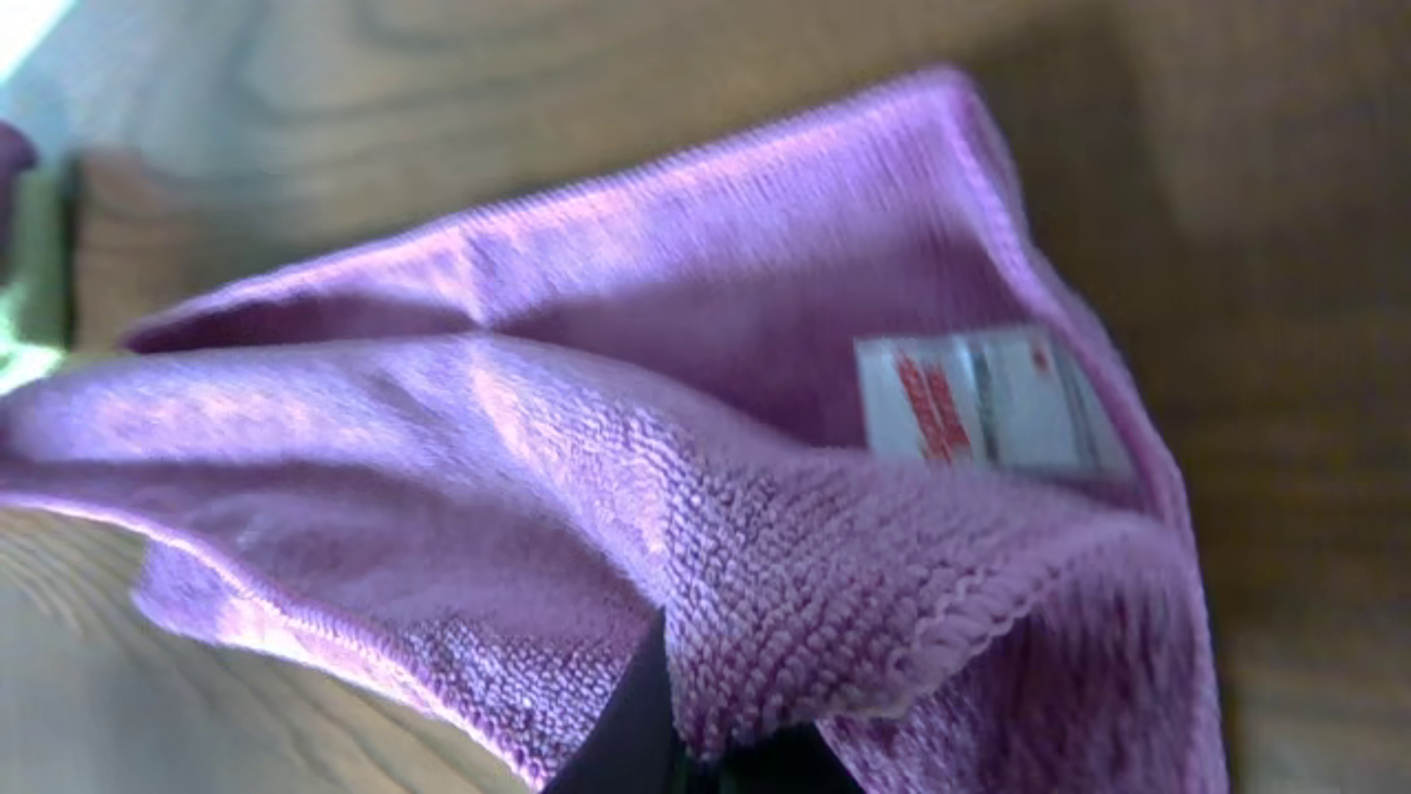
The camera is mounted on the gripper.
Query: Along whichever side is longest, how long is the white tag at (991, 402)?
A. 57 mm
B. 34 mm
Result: B.
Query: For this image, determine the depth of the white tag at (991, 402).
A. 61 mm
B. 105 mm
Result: B.
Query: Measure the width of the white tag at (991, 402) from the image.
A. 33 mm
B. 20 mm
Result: B.
